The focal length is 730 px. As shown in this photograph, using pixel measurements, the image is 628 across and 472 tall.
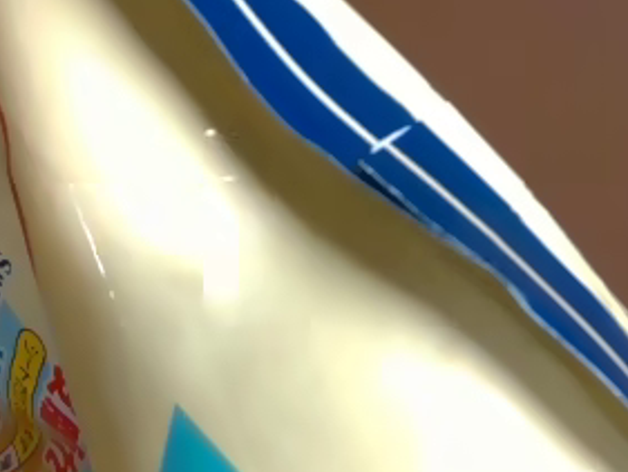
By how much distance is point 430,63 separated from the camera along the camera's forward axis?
54.3 centimetres

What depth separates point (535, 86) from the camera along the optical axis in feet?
1.750

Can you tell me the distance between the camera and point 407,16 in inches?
20.50

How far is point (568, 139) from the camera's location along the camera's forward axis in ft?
1.828

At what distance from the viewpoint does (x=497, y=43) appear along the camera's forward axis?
519mm

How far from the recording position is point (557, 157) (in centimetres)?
57.0

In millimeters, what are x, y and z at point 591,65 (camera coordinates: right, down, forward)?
(182, -111, 512)

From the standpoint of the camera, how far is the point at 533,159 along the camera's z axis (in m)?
0.578

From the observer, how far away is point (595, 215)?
599 mm

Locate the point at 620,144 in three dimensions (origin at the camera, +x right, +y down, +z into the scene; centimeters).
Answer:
(21.7, -6.4, 54.9)

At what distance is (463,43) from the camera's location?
52.5 centimetres

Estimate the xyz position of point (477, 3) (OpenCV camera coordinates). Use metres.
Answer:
(0.105, -0.151, 0.502)
